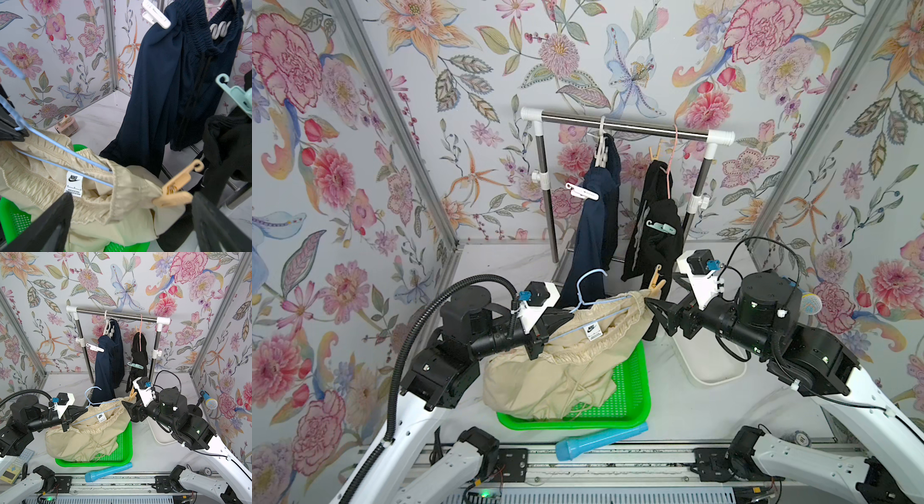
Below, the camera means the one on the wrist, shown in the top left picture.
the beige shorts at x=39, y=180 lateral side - Left
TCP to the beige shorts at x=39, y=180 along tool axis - 11.7 centimetres
